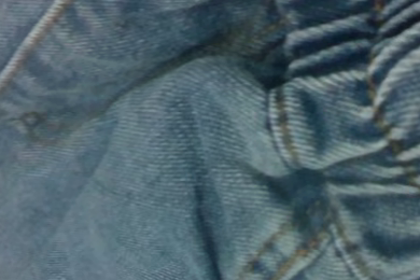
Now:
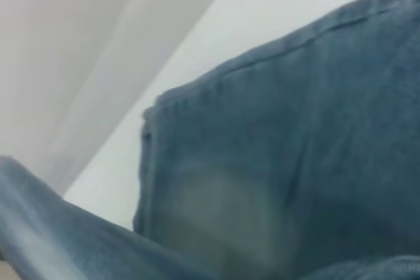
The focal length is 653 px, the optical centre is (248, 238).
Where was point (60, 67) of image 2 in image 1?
out of view
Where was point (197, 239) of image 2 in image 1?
out of view
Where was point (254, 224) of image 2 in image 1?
out of view
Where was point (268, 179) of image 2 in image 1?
out of view
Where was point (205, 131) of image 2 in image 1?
out of view
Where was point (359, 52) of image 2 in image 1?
out of view
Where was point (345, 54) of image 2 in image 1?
out of view
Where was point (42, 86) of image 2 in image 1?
out of view
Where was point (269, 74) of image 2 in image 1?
out of view
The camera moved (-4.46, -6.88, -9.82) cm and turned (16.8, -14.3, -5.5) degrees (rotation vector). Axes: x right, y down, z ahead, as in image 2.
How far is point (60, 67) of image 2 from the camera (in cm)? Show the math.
Match in image 1: out of view, so can't triangulate
Depth ≈ 64.8 cm
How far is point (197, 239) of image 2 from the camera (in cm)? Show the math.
Match in image 1: out of view, so can't triangulate
Depth ≈ 43.8 cm
